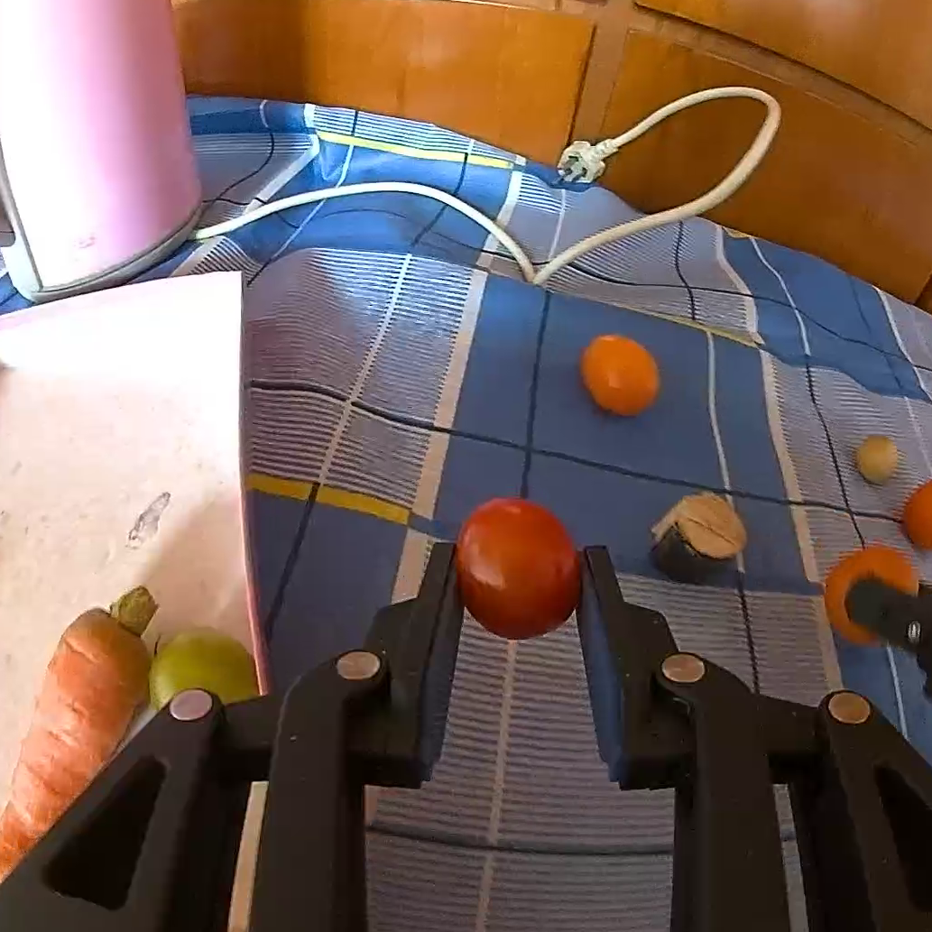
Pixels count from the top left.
(1) Is the red tomato at (x=519, y=569)'s width under 4 centimetres?
Solution: Yes.
